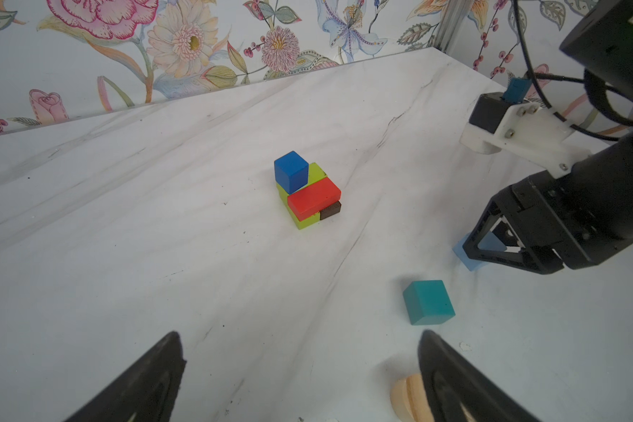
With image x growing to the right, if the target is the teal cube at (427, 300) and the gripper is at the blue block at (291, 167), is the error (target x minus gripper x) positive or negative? Positive
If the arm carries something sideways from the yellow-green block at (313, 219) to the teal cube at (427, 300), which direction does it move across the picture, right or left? Right
